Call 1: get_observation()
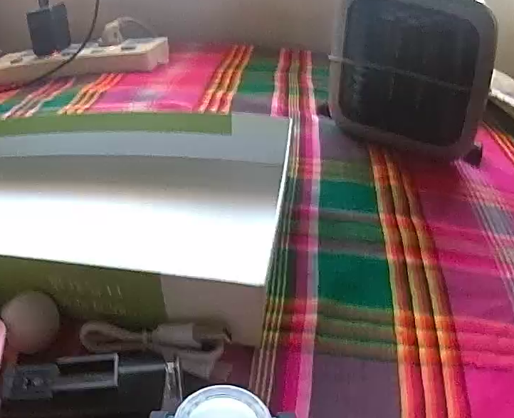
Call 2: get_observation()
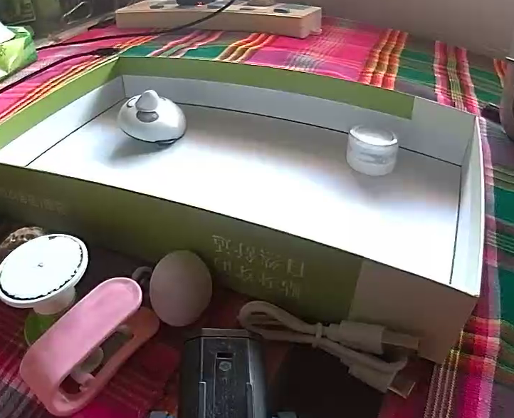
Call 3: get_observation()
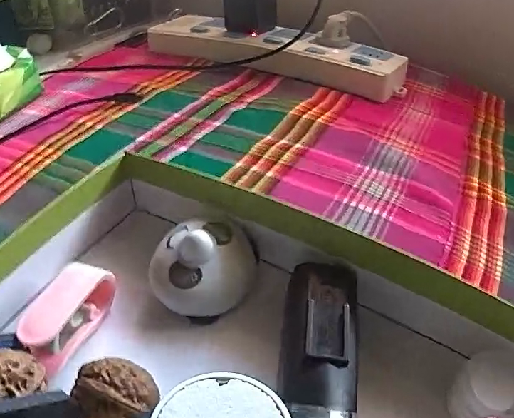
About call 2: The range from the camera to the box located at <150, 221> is 16.0 centimeters.
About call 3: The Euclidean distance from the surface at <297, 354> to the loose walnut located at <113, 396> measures 6.0 centimeters.
